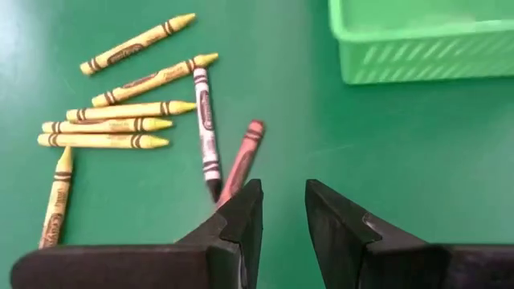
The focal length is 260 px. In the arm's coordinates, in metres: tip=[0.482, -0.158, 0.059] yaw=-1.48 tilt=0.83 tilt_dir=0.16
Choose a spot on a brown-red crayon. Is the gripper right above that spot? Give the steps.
Brown-red crayon: at (243, 159)
Going straight down, the gripper lands at: (283, 213)
Gap right in the picture ≈ -0.022 m
Gap up in the picture ≈ 0.031 m
Picture right, in the arm's axes = (cos(yaw), sin(yaw)) = (cos(-1.48), sin(-1.48)) = (0.091, -0.996)
Picture up, in the arm's axes = (-sin(yaw), cos(yaw)) = (0.996, 0.091)
Move = gap right × picture right + gap up × picture up = -0.022 × (0.091, -0.996) + 0.031 × (0.996, 0.091) = (0.029, 0.025) m
Target = tip + move = (0.482, -0.158) + (0.029, 0.025) = (0.511, -0.133) m
Distance to move = √(0.029² + 0.025²) = 0.038 m
Lined up (within 0.02 m)? 0.038 ≥ 0.02, so no
